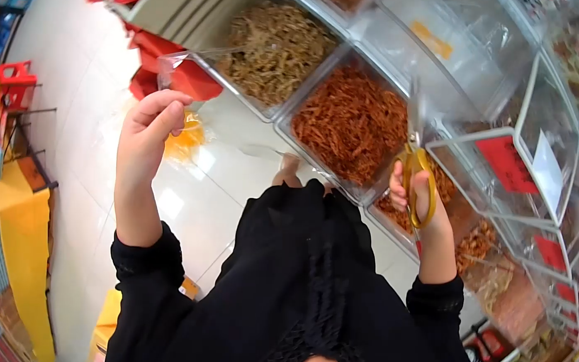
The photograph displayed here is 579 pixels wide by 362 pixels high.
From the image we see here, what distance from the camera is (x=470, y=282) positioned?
0.817 m

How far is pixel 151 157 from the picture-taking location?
0.736ft

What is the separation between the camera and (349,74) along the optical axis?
24.59 inches

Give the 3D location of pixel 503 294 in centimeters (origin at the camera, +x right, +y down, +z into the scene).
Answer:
(99.2, 55.9, 80.1)

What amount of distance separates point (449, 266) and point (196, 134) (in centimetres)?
128.4

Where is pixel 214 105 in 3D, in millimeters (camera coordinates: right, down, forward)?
(-373, -366, 1179)

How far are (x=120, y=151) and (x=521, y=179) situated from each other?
0.642 meters

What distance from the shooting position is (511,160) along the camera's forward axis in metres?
0.344

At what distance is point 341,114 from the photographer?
0.590 meters

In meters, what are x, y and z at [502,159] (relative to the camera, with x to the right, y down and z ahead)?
(0.407, -0.039, 0.366)

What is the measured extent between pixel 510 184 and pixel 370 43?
0.455 m

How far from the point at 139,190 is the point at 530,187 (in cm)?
66.0

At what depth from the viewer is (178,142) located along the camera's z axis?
120.3cm

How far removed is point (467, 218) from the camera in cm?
70.9

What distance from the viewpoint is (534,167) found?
0.293 meters

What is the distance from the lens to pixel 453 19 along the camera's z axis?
469 mm
